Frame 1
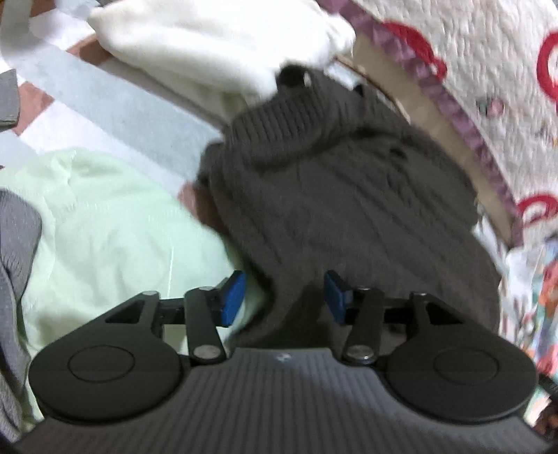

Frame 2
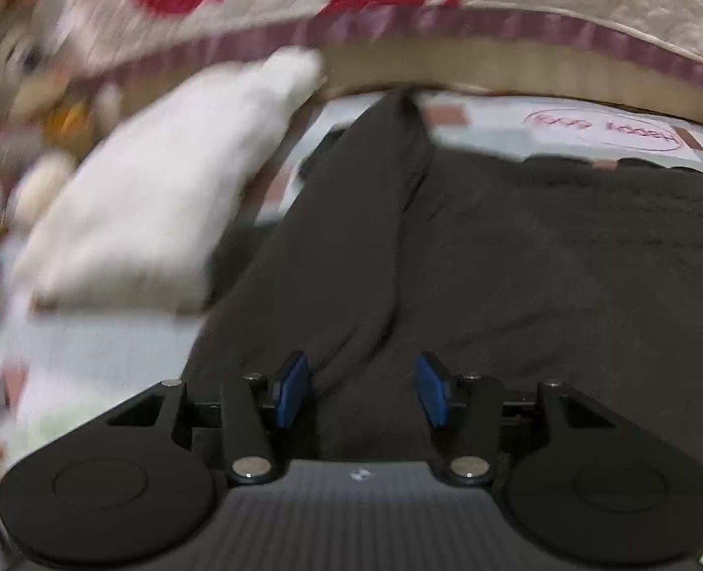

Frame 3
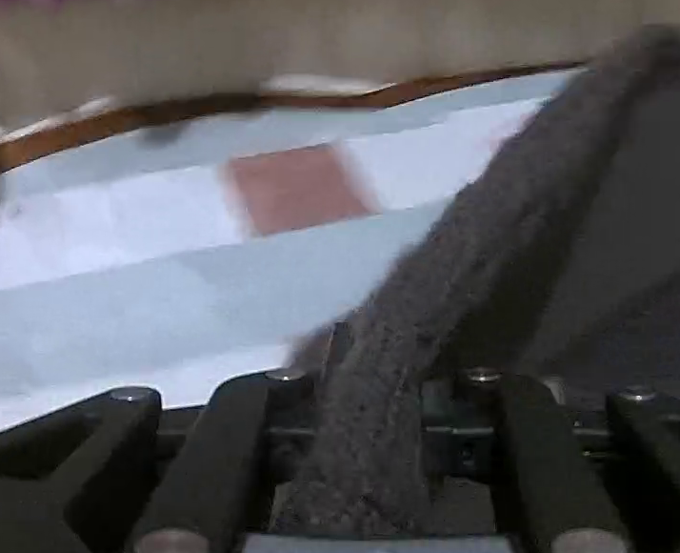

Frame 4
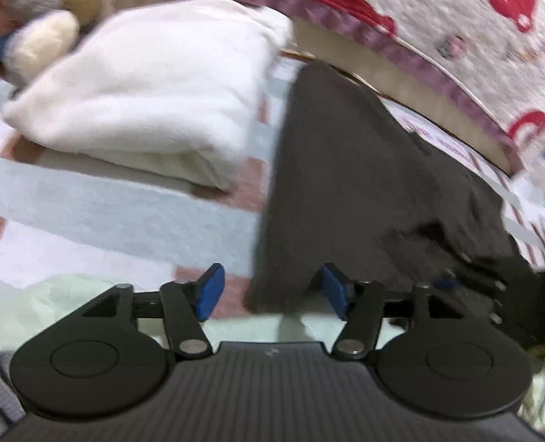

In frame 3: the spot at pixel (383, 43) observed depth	43.6 cm.
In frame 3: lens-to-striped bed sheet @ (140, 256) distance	33.1 cm.
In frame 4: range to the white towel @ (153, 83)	17.9 cm.
